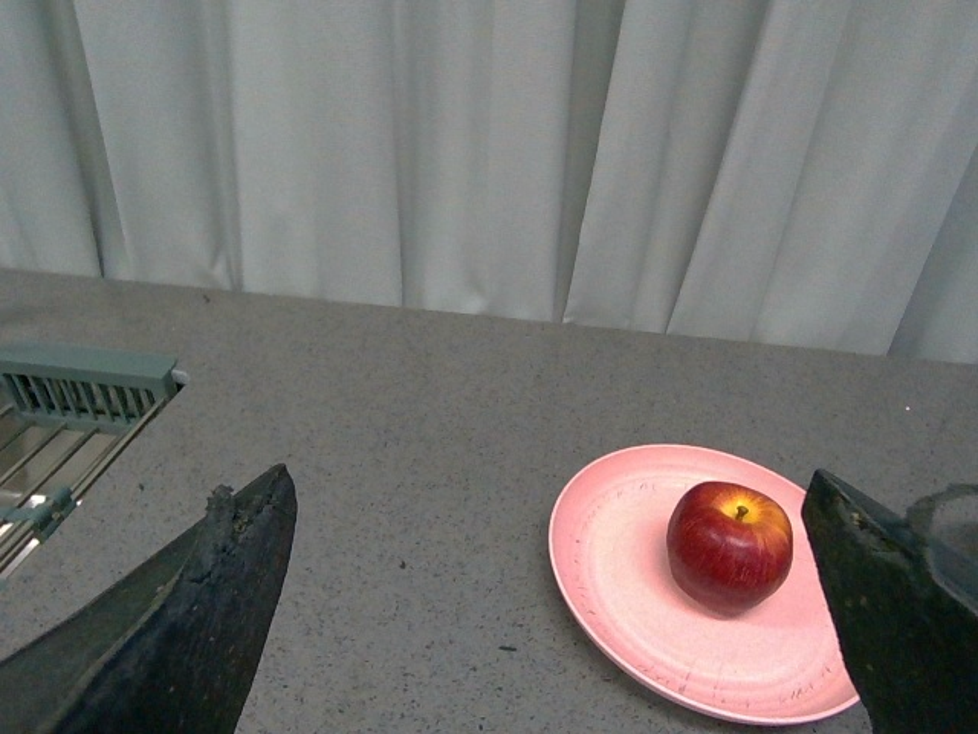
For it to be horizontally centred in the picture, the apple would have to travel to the left.
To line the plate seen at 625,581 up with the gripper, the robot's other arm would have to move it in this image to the left.
